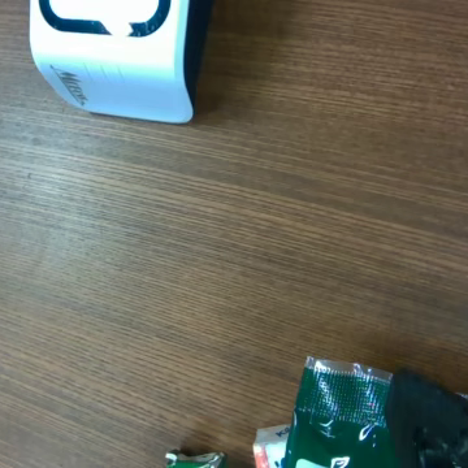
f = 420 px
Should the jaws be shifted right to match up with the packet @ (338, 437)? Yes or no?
yes
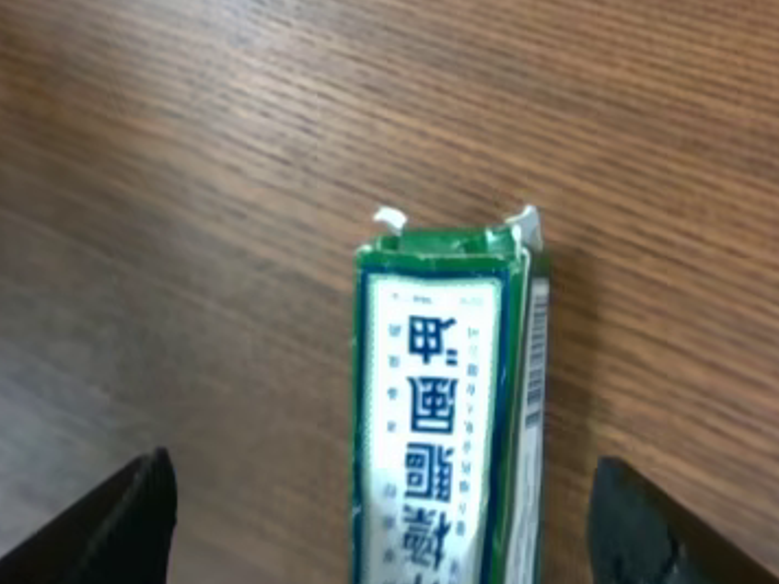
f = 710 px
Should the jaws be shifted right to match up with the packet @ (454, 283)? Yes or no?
yes
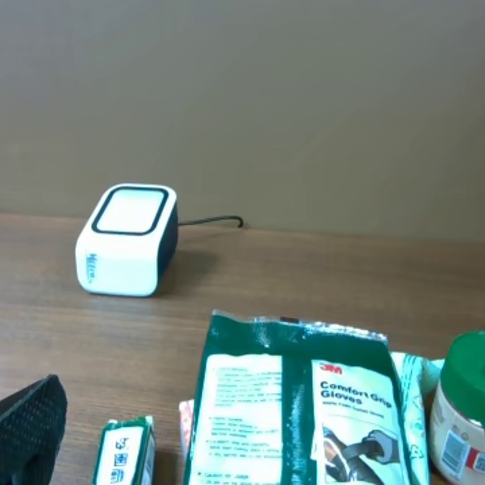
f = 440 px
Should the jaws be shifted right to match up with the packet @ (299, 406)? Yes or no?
yes
